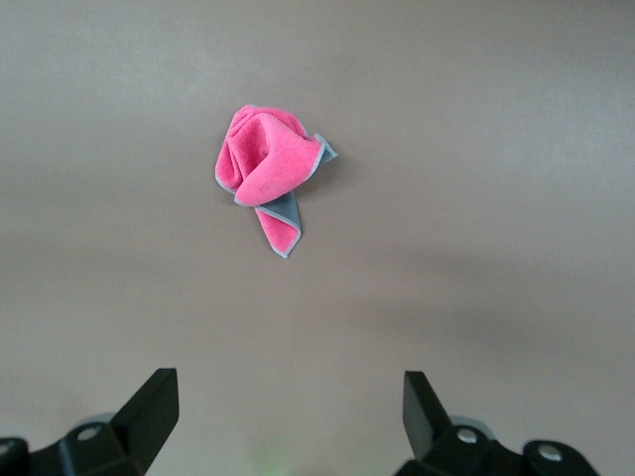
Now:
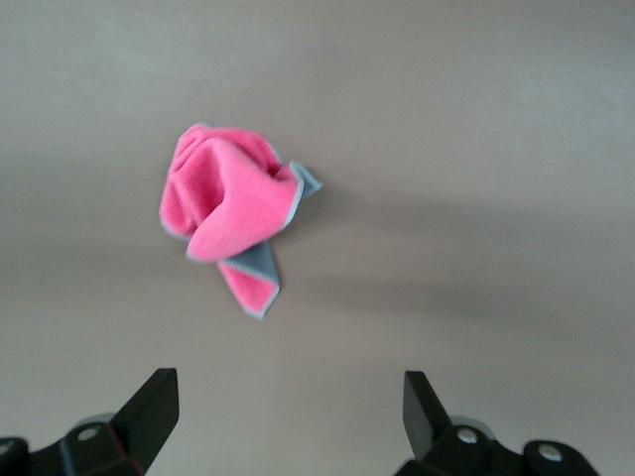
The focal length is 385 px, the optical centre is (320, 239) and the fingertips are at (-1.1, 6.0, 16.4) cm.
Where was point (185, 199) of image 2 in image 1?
[236, 158]
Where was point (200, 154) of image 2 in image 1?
[251, 124]
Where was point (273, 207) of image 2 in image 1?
[304, 159]
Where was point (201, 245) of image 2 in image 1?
[247, 190]
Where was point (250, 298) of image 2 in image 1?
[277, 241]
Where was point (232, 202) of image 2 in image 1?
[275, 154]
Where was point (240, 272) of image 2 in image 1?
[272, 217]
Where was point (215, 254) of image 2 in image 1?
[257, 197]
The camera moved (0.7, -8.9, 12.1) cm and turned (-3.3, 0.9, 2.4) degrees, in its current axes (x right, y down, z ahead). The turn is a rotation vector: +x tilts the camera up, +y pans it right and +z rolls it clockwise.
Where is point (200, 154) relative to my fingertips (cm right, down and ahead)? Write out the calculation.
Match in image 1: (251, 124)
Lens distortion: small
With the camera's turn undone = (251, 124) rotated by (3.3, -0.9, -2.4) degrees = (238, 102)
Shift in y = 102 - 154 = -52 px
Pixels from centre = 102 - 239 = -137 px
Depth = (focal length * move down - pixels from centre * move ahead) / shift = (385 * (-8.9) - (-137) * 12.1) / (-52) = (-3426.5 - (-1657.7)) / (-52) = -1768.8 / (-52) = 34.0 cm
Right of the camera = (x - centre x) * depth / focal length = (200 - 320) * 34.0 / 385 = -10.6 cm
Down from the camera = (y - centre y) * depth / focal length = (154 - 239) * 34.0 / 385 = -7.5 cm
Offset = (right, down, depth) - fingertips = (-10.6, -7.5, 34.0) - (-1.1, 6.0, 16.4) = (-9.5, -13.5, 17.6) cm
Between the fingers? no
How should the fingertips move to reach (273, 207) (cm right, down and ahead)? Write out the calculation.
Match in image 1: (304, 159)
Lens distortion: small
With the camera's turn undone = (304, 159) rotated by (3.3, -0.9, -2.4) degrees = (294, 136)
Shift in y = 136 - 207 = -71 px
Pixels from centre = 136 - 239 = -103 px
Depth = (focal length * move down - pixels from centre * move ahead) / shift = (385 * (-8.9) - (-103) * 12.1) / (-71) = (-3426.5 - (-1246.3)) / (-71) = -2180.2 / (-71) = 30.7 cm
Right of the camera = (x - centre x) * depth / focal length = (273 - 320) * 30.7 / 385 = -3.7 cm
Down from the camera = (y - centre y) * depth / focal length = (207 - 239) * 30.7 / 385 = -2.6 cm
Offset = (right, down, depth) - fingertips = (-3.7, -2.6, 30.7) - (-1.1, 6.0, 16.4) = (-2.6, -8.6, 14.3) cm
Between the fingers? no
